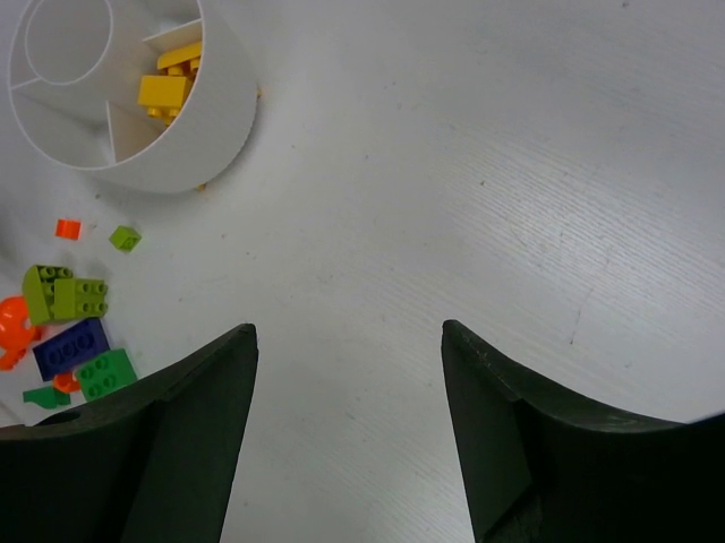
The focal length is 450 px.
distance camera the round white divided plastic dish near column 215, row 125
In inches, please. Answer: About 12 inches.
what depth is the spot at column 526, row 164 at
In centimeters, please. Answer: About 31 centimeters.
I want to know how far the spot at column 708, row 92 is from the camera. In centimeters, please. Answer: About 29 centimeters.
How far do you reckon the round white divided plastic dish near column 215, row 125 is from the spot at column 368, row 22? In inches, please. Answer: About 6 inches.
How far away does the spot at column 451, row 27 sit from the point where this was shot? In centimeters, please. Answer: About 33 centimeters.
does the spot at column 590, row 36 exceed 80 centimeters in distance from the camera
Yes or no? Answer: No.
